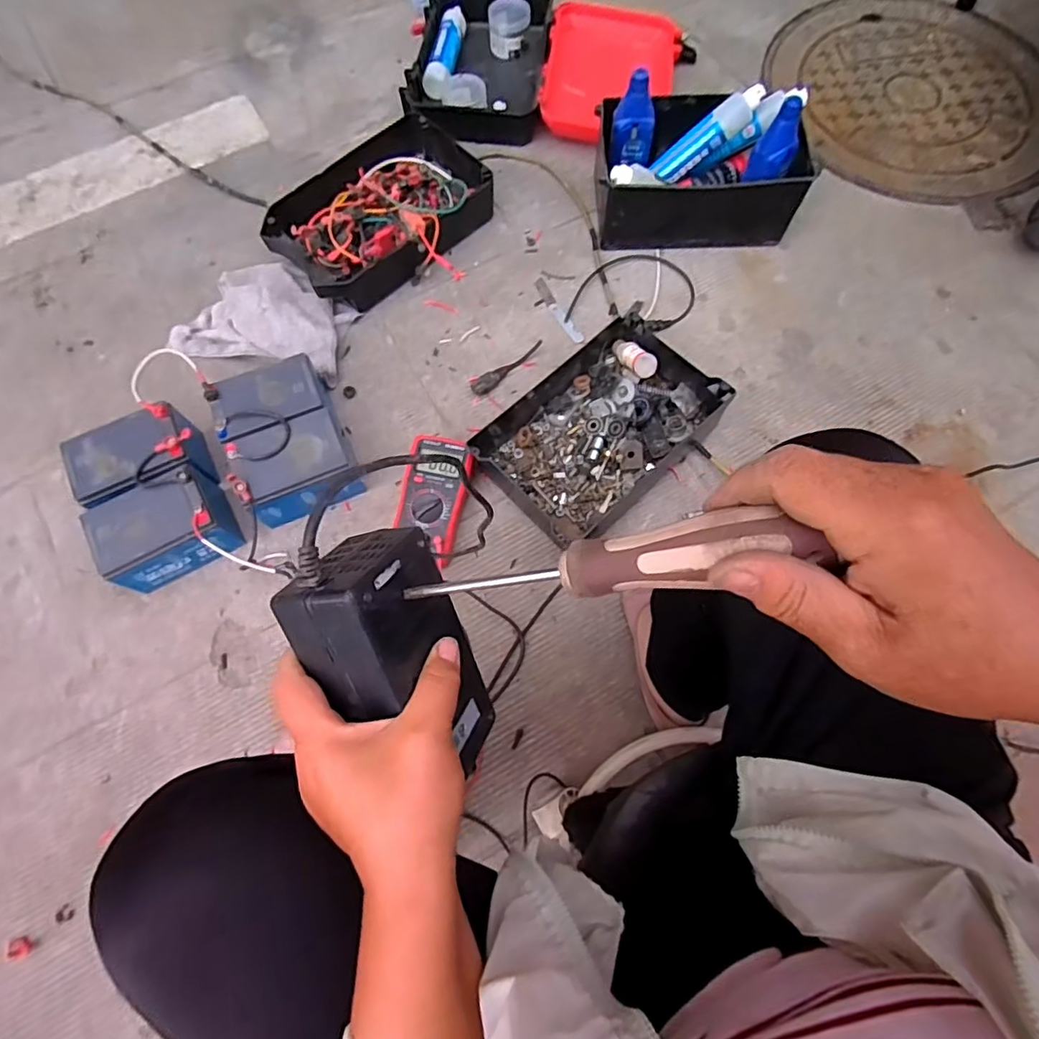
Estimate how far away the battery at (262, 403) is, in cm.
82.9
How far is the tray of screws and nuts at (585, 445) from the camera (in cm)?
83.0
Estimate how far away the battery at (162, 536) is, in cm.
77.1
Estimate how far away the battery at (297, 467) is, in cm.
80.0
